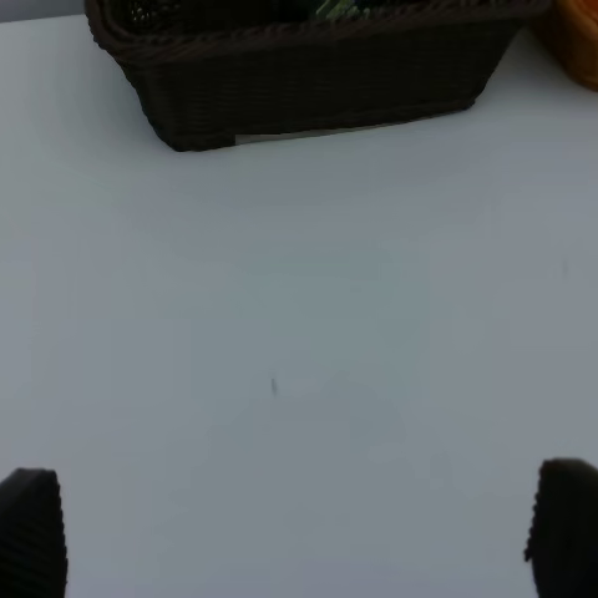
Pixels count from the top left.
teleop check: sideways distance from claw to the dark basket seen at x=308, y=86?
right: 2.0 centimeters

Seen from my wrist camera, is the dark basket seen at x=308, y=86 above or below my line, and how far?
up: 1.3 centimeters

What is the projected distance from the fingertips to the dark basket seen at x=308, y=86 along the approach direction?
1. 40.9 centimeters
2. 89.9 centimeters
1

